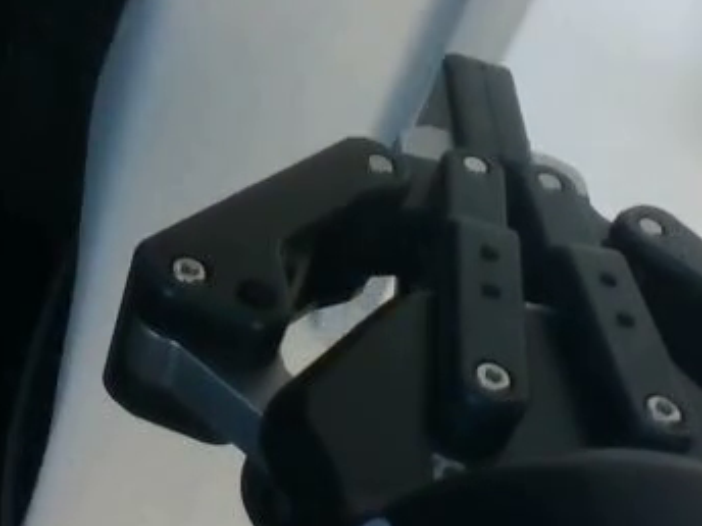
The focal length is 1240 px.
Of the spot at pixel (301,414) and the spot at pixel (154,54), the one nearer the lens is the spot at pixel (301,414).
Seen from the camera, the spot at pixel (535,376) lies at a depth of 0.150m.
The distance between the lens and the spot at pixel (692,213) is 0.394m.
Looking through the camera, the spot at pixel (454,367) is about 0.141m away.
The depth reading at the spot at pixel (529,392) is 0.140m.
